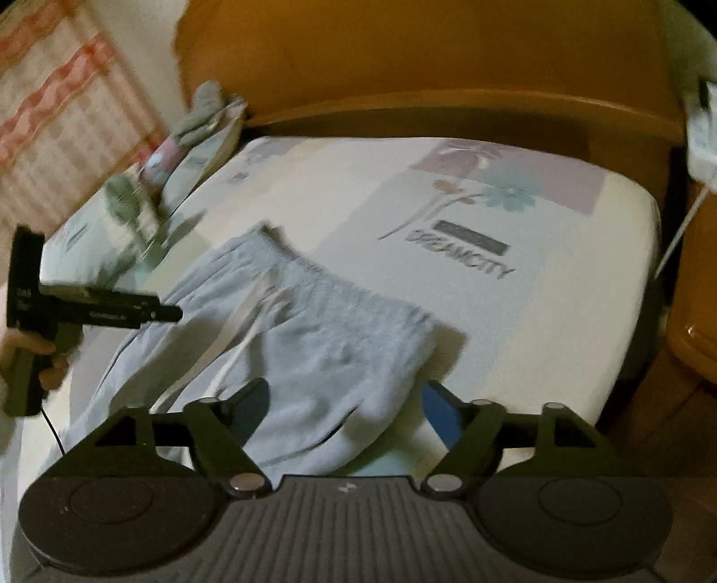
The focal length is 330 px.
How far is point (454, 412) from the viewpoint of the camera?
10.2 centimetres

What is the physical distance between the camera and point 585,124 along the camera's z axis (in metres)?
0.228

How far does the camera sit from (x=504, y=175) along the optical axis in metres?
0.295

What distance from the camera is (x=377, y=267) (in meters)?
0.291

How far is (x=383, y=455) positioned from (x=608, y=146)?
0.338 meters

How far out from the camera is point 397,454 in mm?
186

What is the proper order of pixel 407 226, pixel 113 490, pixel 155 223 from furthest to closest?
pixel 155 223
pixel 407 226
pixel 113 490

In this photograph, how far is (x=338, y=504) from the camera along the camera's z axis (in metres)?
0.052

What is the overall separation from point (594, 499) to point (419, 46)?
45.9cm

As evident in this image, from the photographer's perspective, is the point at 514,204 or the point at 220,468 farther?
the point at 514,204

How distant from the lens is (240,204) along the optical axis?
55.3cm

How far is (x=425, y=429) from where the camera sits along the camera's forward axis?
188mm

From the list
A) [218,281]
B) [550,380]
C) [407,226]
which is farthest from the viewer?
[218,281]

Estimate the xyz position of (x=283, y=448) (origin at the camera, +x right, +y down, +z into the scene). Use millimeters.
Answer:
(-41, 86, 194)

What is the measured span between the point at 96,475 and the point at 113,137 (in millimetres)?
2474

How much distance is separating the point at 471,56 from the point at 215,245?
1.467 feet

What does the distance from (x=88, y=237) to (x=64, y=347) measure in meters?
0.607

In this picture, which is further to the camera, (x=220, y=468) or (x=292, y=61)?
(x=292, y=61)

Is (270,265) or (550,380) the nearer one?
(550,380)

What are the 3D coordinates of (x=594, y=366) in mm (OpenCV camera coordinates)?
(145, 34, 159)

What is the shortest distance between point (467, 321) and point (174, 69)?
243.6 cm

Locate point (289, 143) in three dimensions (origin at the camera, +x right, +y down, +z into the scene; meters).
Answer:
(-0.133, -0.366, 0.669)

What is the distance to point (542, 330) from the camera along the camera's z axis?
0.617 ft
